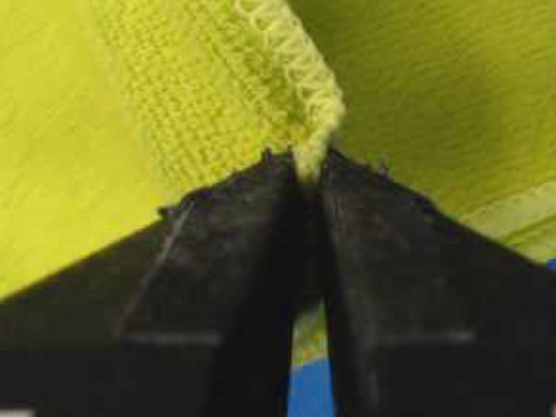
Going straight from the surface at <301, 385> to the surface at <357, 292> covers 0.145 metres.
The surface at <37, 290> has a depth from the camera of 0.100 metres.
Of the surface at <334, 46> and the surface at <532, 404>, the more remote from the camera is the surface at <334, 46>.
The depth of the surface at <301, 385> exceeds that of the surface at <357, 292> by 0.143 metres.
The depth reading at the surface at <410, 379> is 0.083 metres.
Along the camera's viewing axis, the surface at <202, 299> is 0.099 metres out.
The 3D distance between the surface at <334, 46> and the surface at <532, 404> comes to 0.126 metres.
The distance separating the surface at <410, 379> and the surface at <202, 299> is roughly 0.022 metres.
